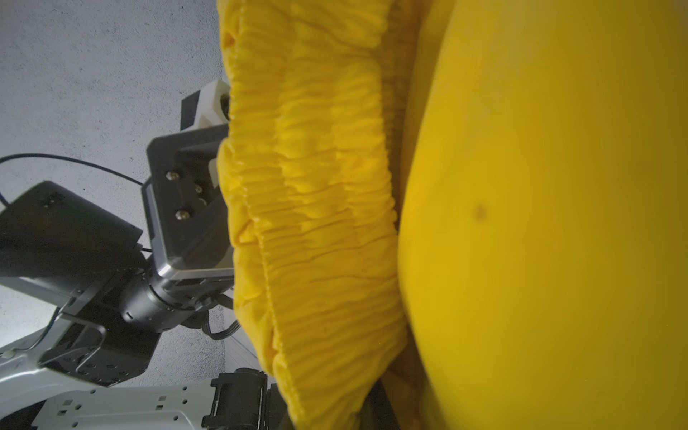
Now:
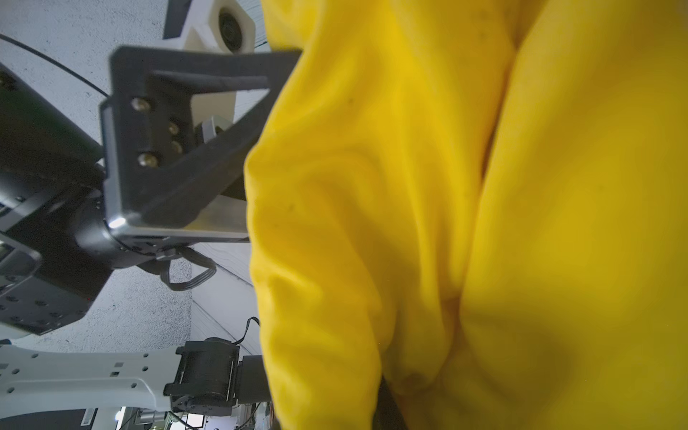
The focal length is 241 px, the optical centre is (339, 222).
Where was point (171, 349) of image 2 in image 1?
[207, 381]
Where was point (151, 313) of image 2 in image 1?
[186, 342]
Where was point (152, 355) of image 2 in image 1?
[190, 388]
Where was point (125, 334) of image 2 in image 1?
[164, 364]
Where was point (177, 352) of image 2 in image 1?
[212, 384]
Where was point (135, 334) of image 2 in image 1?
[173, 363]
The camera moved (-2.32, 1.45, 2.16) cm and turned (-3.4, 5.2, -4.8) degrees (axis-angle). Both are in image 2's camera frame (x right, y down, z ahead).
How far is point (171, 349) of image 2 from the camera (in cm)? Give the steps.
In image 1: (207, 381)
Lens distortion: small, but non-square pixels can throw off triangulation
Estimated depth: about 34.2 cm
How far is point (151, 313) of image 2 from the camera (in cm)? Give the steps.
In image 1: (186, 342)
Lens distortion: small, but non-square pixels can throw off triangulation
Estimated depth: about 68.5 cm
